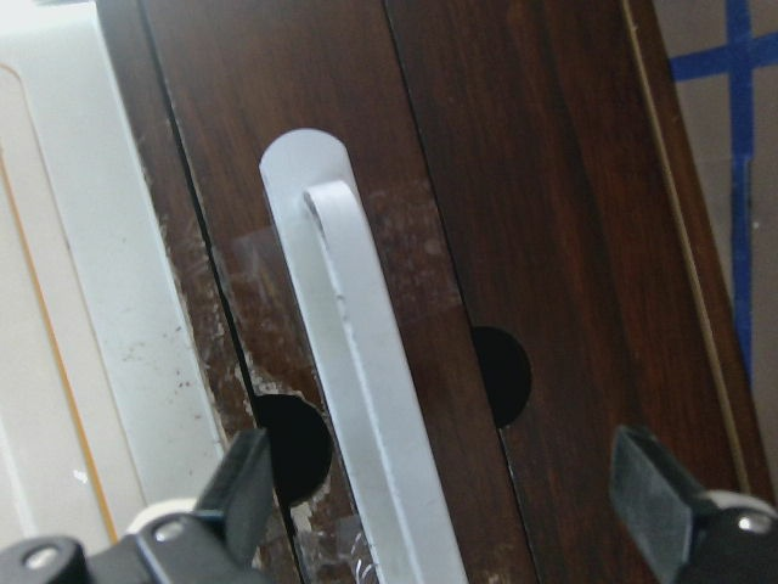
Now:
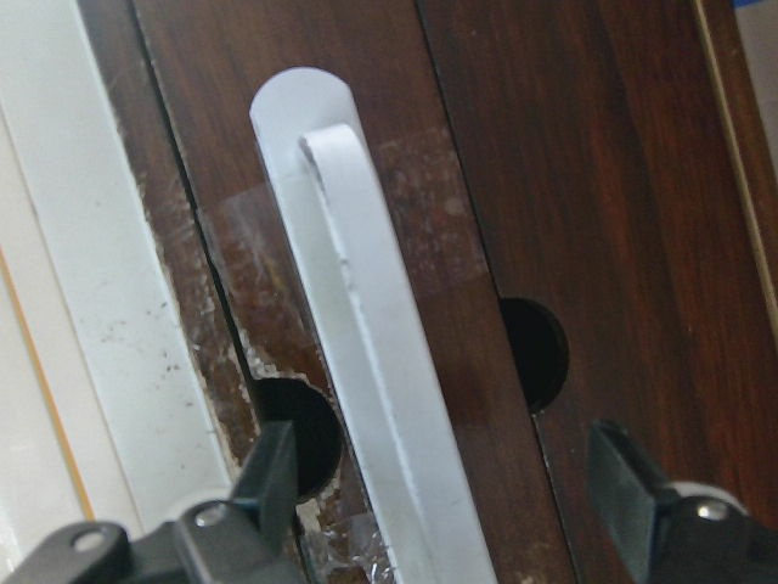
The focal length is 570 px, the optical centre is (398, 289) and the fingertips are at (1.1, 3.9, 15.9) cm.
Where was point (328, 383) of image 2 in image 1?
[321, 400]
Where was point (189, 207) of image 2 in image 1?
[204, 245]
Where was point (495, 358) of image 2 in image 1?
[467, 378]
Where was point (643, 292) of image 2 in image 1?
[596, 323]
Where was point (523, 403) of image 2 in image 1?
[491, 418]
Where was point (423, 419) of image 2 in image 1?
[404, 430]
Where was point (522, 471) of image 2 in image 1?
[489, 479]
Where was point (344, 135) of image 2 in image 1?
[341, 190]
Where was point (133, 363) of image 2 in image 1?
[149, 379]
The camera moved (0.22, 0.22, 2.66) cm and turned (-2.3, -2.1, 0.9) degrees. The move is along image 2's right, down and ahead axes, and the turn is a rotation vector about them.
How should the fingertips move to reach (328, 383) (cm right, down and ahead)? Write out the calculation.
Same point in image 1: (321, 400)
Lens distortion: small
With the camera's turn undone = (321, 400) rotated by (2.3, 2.1, -0.9) degrees = (344, 377)
Parallax in x = 344 - 328 = 16 px
Pixels from centre = 344 - 398 = -54 px
Depth = (focal length * move right - pixels from centre * move ahead) / parallax = (570 * 0.22 - (-54) * 2.66) / 16 = (125.4 - (-143.64)) / 16 = 269.04 / 16 = 16.8 cm
Right of the camera = (x - centre x) * depth / focal length = (328 - 398) * 16.8 / 570 = -2.1 cm
Down from the camera = (y - centre y) * depth / focal length = (383 - 289) * 16.8 / 570 = 2.8 cm
From the fingertips = (right, down, depth) - fingertips = (-2.1, 2.8, 16.8) - (1.1, 3.9, 15.9) = (-3.2, -1.1, 0.9) cm
Is that point where the fingertips would close? maybe
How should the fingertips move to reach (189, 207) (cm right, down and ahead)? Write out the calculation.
Same point in image 1: (204, 245)
Lens distortion: small
With the camera's turn undone = (204, 245) rotated by (2.3, 2.1, -0.9) degrees = (226, 225)
Parallax in x = 226 - 189 = 37 px
Pixels from centre = 226 - 398 = -172 px
Depth = (focal length * move right - pixels from centre * move ahead) / parallax = (570 * 0.22 - (-172) * 2.66) / 37 = (125.4 - (-457.52)) / 37 = 582.92 / 37 = 15.8 cm
Right of the camera = (x - centre x) * depth / focal length = (189 - 398) * 15.8 / 570 = -5.8 cm
Down from the camera = (y - centre y) * depth / focal length = (207 - 289) * 15.8 / 570 = -2.3 cm
From the fingertips = (right, down, depth) - fingertips = (-5.8, -2.3, 15.8) - (1.1, 3.9, 15.9) = (-6.9, -6.2, -0.1) cm
Is that point where the fingertips would close? no
